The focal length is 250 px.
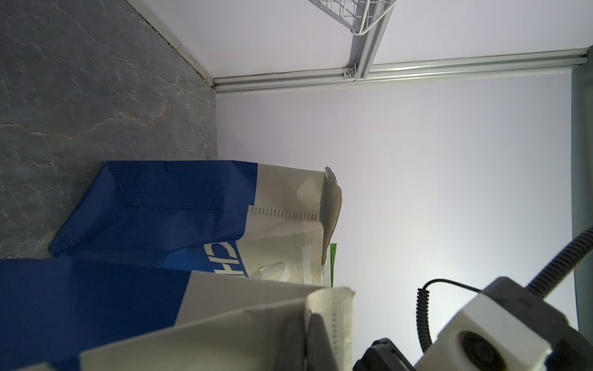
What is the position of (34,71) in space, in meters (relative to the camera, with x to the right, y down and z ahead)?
(-0.246, -0.100, 0.237)

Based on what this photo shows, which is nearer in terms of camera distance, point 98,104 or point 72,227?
point 72,227

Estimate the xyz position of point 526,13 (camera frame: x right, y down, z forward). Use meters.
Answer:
(0.442, -0.309, 0.481)

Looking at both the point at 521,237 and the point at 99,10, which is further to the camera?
the point at 521,237

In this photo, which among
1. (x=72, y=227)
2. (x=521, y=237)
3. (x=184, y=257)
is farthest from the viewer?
(x=521, y=237)

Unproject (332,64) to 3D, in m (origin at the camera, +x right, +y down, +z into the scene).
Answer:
(0.092, -0.289, 0.646)

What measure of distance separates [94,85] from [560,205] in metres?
1.007

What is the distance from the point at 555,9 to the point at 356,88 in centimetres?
39.5

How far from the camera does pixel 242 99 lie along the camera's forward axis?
2.337 ft

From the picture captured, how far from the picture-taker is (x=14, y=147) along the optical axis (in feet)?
0.716

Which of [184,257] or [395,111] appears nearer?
[184,257]

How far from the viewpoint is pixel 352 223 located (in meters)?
0.694

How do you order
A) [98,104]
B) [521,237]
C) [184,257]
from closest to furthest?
[184,257]
[98,104]
[521,237]

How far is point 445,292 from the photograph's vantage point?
675 millimetres

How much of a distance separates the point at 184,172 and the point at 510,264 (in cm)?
81.6

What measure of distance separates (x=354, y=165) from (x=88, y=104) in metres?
0.567

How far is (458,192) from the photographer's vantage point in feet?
2.197

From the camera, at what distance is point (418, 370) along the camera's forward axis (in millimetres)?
142

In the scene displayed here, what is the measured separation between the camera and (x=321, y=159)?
698 mm

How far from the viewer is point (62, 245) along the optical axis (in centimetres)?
24.5

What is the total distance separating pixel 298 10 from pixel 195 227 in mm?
410

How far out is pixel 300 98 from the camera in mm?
700

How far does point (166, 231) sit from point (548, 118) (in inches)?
35.66
